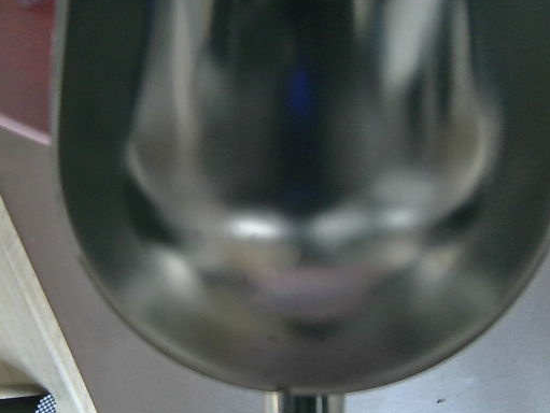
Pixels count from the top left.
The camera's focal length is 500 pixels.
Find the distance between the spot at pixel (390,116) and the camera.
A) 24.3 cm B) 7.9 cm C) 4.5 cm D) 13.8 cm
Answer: B) 7.9 cm
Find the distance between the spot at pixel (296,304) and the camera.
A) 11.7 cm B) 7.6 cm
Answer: B) 7.6 cm
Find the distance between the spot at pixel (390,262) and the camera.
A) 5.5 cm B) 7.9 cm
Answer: B) 7.9 cm
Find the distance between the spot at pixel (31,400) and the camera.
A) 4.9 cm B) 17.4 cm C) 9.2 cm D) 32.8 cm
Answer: D) 32.8 cm
